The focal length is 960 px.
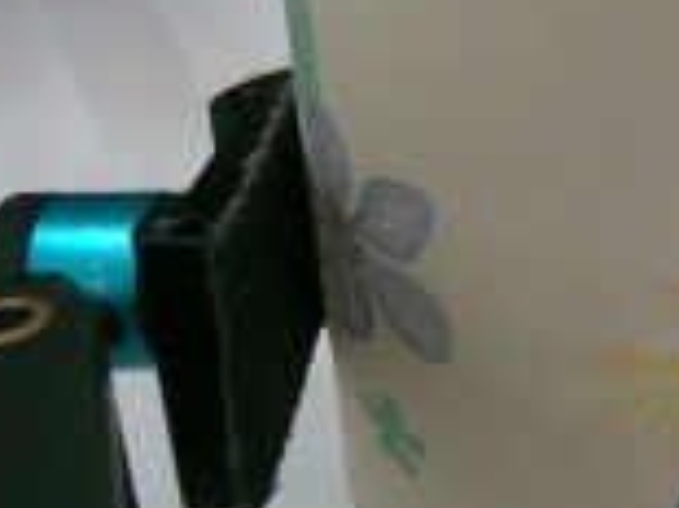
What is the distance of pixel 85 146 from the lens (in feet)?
1.08

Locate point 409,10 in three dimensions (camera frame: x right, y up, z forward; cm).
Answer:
(0.5, 1.7, 6.5)

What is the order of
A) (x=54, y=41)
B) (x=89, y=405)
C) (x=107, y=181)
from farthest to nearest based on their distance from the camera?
(x=54, y=41) → (x=107, y=181) → (x=89, y=405)

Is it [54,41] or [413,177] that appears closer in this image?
[413,177]

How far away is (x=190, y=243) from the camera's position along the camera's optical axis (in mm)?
73

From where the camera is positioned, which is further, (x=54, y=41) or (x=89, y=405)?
(x=54, y=41)

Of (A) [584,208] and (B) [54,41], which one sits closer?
(A) [584,208]

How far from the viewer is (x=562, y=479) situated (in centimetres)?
8.3

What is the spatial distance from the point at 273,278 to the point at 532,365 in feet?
0.08

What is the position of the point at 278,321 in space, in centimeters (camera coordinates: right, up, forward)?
(-0.5, -0.6, 8.7)

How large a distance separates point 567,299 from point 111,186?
25.5 cm

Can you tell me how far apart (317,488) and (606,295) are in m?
0.16

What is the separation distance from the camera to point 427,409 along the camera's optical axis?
0.285ft

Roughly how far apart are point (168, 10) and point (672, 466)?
346 millimetres

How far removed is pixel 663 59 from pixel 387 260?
0.03 m

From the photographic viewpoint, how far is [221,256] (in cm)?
7.4

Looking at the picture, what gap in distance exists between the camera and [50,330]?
6.9cm

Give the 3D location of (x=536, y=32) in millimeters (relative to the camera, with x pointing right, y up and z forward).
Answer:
(13, 15, 61)

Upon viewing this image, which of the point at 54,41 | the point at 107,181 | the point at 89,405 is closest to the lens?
the point at 89,405

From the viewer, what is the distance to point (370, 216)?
80 millimetres

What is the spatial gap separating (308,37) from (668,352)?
0.04m

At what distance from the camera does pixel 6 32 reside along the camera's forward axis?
38.9 cm

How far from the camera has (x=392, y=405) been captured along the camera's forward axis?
0.09m
